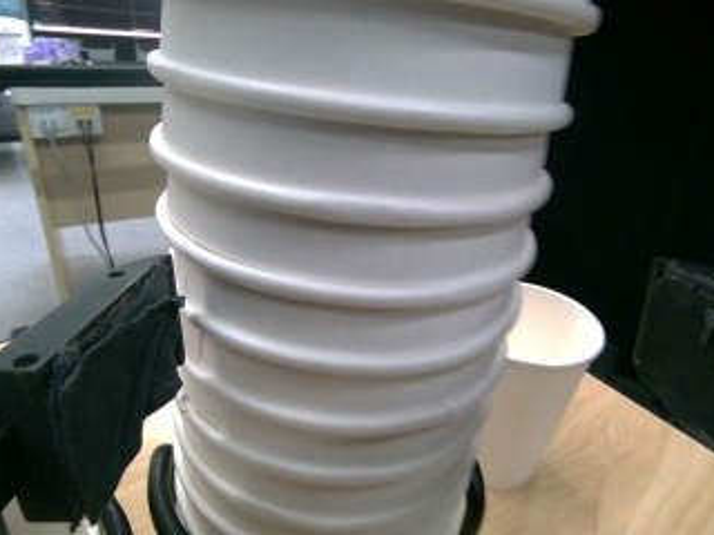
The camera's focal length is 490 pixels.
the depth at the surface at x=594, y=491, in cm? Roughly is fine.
30
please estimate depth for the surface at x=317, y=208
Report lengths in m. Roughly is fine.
0.07
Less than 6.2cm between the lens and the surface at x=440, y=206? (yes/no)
No.
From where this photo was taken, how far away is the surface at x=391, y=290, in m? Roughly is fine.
0.07
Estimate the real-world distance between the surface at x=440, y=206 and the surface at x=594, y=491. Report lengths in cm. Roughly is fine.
30
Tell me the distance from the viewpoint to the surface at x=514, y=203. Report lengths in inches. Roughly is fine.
3
